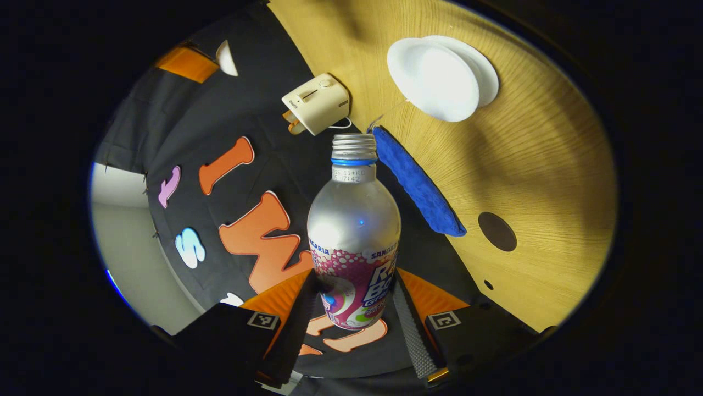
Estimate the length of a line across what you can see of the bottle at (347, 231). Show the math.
Real size ≈ 5.3 cm
Endpoints: (307, 231), (400, 231)
Size in the image = 400 - 307 = 93 px
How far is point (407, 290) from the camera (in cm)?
10.0
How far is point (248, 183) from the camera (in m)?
0.592
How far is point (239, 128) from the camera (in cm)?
53.4
